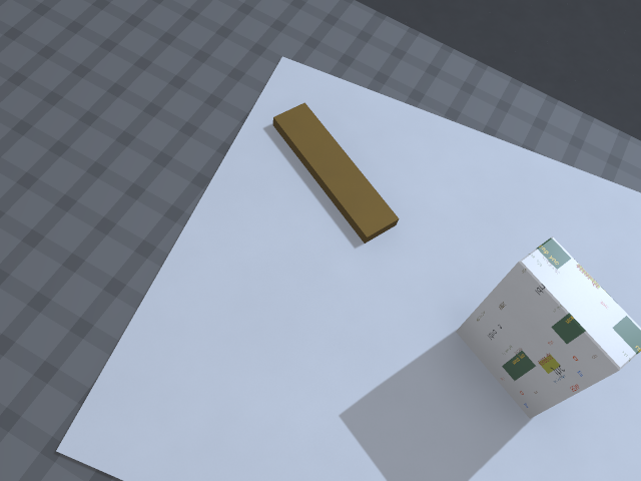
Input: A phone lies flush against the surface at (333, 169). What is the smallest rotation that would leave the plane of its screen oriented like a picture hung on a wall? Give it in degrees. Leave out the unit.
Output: 90
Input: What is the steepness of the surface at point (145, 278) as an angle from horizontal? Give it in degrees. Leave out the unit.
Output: 0
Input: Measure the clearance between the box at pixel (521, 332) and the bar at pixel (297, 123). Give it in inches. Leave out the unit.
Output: 3
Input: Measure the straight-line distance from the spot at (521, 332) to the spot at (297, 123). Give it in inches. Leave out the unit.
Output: 8
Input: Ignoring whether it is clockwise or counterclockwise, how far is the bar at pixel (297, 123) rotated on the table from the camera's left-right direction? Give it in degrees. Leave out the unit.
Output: 55
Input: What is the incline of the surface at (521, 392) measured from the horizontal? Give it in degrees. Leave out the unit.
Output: 90
